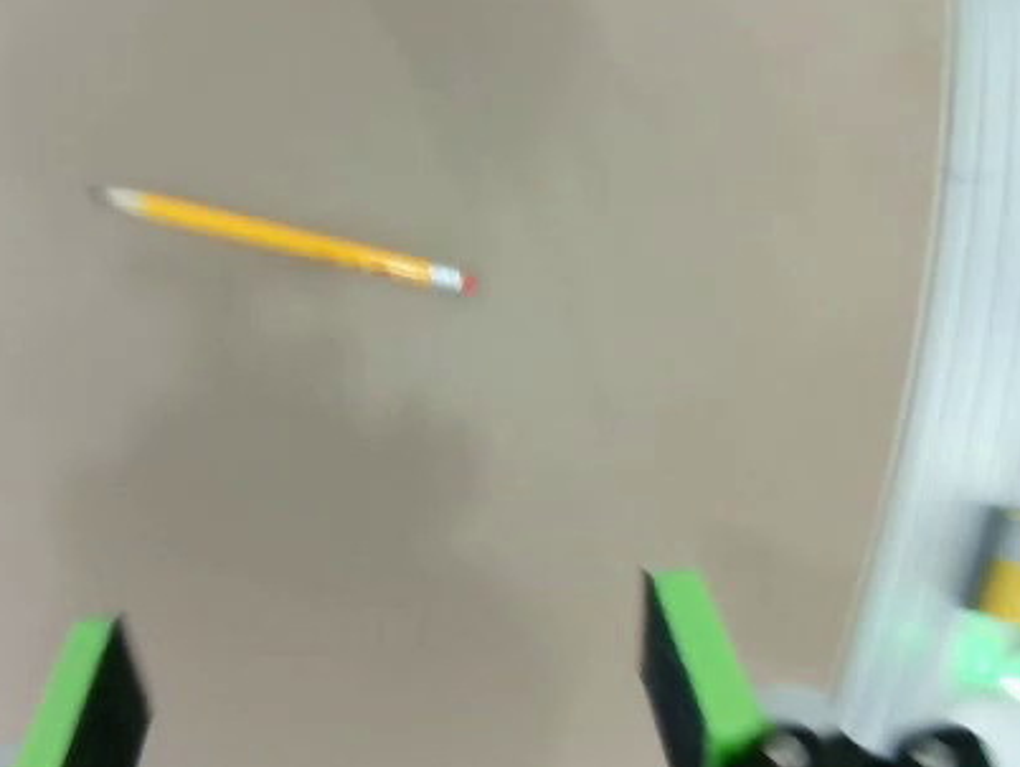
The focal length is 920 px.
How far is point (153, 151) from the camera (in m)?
0.364
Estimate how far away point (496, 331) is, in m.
0.377
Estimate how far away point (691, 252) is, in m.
0.380
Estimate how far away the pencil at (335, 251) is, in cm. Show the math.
True size ≈ 15.6 cm
Endpoints: (106, 196), (476, 285)
Apparent size = √((476 - 106)² + (285 - 196)²) = 381 px
Depth = focal length · true size / apparent size = 920 · 15.6 / 381 = 37.7 cm
